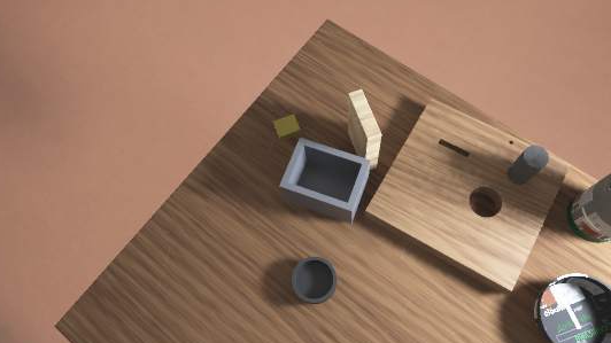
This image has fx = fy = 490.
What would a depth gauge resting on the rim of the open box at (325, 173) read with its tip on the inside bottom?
5.4 centimeters
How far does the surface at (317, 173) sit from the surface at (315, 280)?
14.2 centimeters
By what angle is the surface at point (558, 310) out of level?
0 deg
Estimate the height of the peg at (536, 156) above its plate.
6.2 centimeters
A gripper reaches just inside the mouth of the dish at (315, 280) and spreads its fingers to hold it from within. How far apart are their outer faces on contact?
4.7 centimeters
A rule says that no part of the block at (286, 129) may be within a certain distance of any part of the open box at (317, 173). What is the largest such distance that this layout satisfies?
3.2 centimeters
